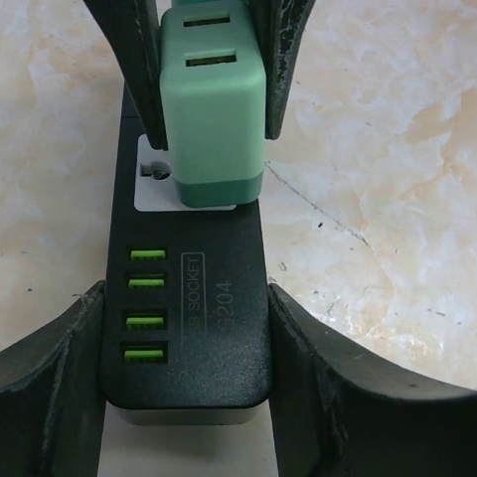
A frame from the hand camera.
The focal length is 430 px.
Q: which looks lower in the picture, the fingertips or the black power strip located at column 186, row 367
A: the black power strip located at column 186, row 367
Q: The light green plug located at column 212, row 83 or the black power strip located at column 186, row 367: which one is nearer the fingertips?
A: black power strip
